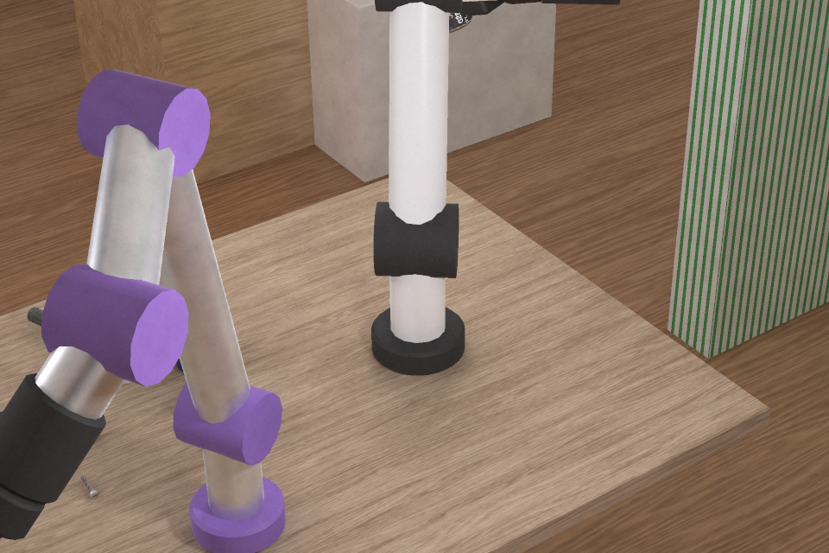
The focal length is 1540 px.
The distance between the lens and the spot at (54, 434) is 1.18 meters.
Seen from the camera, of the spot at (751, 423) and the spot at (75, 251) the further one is the spot at (75, 251).
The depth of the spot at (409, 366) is 1.89 meters.
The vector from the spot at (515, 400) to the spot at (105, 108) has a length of 0.74 meters.
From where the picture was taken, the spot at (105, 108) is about 1.29 meters away.
